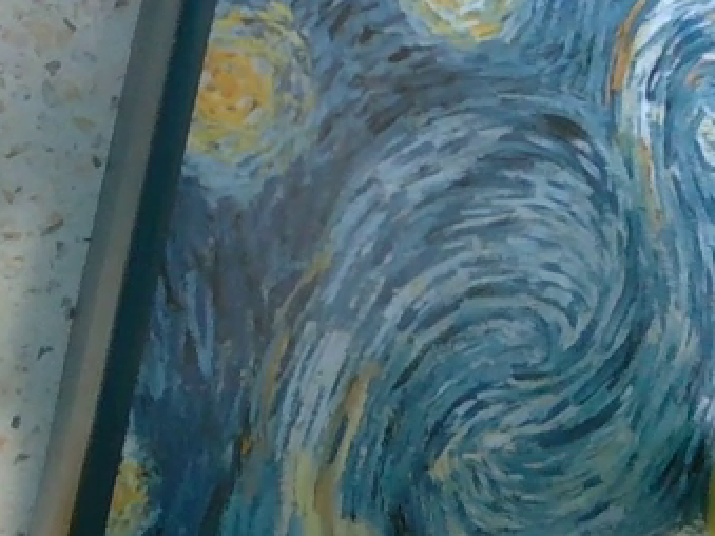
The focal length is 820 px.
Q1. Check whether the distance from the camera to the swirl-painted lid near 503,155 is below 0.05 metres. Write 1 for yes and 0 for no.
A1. 0

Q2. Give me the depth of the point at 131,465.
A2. 0.072 metres

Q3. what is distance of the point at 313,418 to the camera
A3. 0.078 metres

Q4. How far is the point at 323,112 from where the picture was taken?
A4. 0.075 metres

